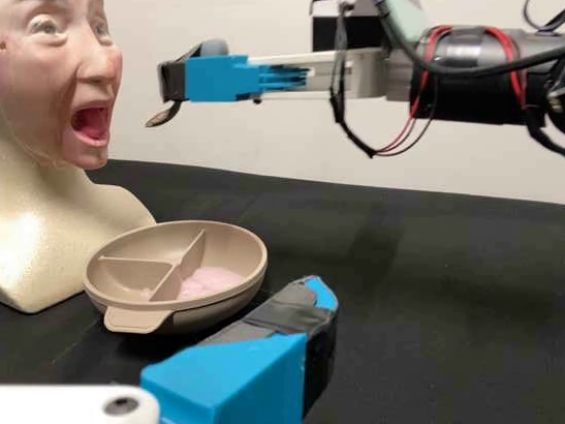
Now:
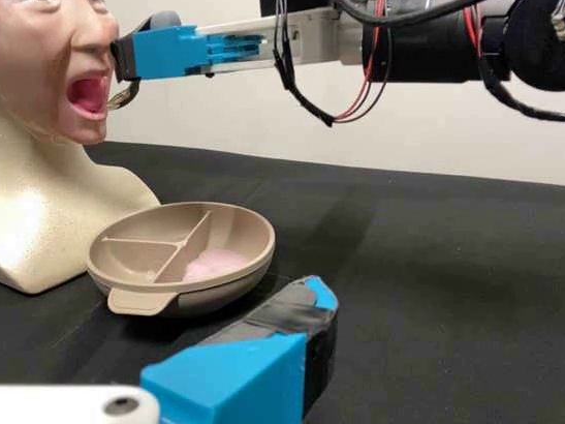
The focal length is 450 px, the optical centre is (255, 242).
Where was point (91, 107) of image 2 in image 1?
[94, 134]
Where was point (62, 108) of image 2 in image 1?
[66, 135]
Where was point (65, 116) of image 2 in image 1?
[68, 142]
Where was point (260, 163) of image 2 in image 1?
[254, 184]
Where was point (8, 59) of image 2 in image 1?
[15, 88]
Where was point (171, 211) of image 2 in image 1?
[167, 230]
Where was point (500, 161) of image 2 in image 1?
[484, 185]
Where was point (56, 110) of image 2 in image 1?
[59, 136]
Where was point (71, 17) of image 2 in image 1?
[78, 50]
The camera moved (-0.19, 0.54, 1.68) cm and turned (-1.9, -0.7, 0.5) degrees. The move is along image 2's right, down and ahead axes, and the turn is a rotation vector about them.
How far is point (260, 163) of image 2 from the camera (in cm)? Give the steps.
Same point in image 1: (254, 184)
Lens distortion: small
Corrected for the turn = (254, 184) rotated by (1.9, 0.7, -0.5) degrees = (259, 169)
Disparity in y = 169 - 163 = 6 px, too small to triangulate
Depth by eye ≈ 70.4 cm
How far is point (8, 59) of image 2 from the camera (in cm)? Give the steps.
Same point in image 1: (15, 88)
Lens distortion: small
Corrected for the turn = (15, 88) rotated by (1.9, 0.7, -0.5) degrees = (18, 74)
Disparity in y = 74 - 59 = 15 px
Pixels from centre = 74 - 242 = -168 px
Depth = (focal length · move down - pixels from centre · move ahead) / disparity = (450 · 0.54 - (-168) · 1.68) / 15 = (243 - (-282.24)) / 15 = 525.24 / 15 = 35.0 cm
